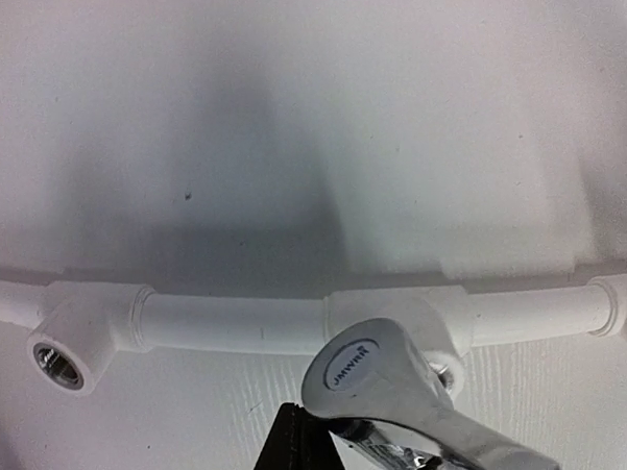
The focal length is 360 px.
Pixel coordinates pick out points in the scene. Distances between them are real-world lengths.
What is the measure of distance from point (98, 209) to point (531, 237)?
240 mm

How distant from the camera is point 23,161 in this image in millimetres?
177

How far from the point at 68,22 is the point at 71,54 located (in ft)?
0.107

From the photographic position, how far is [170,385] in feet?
0.566

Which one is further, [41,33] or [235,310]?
[41,33]

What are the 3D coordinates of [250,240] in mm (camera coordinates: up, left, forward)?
(-3, 31, 172)

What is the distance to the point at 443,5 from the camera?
0.558 feet

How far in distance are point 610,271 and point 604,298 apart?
0.043m

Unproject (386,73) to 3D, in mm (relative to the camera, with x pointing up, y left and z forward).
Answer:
(85, -39, 171)

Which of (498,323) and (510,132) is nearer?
(498,323)

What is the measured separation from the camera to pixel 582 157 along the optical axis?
0.167 metres

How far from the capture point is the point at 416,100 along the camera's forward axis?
17.0 cm

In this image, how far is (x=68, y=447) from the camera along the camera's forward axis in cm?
17.5

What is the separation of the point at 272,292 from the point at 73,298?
3.87 inches

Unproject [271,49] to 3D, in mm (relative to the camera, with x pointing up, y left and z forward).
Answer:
(100, 22, 173)

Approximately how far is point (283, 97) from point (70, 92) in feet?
0.460

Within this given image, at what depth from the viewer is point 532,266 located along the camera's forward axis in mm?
168

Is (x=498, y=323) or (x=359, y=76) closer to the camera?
(x=498, y=323)

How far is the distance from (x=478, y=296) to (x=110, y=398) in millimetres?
211

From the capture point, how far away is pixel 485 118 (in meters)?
0.169

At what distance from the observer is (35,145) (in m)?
0.177
